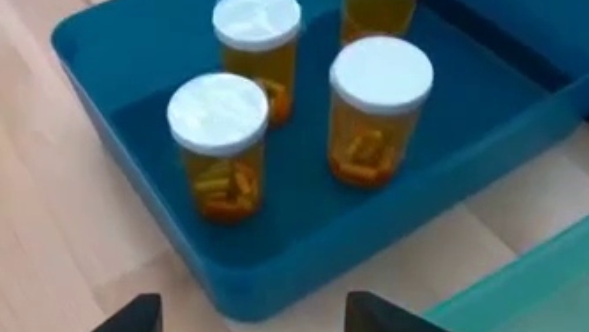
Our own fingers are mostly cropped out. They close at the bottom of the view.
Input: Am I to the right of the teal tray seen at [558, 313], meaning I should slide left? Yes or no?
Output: No.
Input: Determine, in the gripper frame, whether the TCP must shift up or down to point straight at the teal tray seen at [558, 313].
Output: Down.
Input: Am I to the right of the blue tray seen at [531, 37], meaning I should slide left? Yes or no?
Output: No.
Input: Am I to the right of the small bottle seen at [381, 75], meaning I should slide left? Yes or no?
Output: No.
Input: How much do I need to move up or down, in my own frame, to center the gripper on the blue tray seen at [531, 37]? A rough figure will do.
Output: Up 4cm.
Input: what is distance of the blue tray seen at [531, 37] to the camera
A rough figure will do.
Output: 33cm.
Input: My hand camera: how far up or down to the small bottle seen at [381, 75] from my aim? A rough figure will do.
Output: Up 3cm.
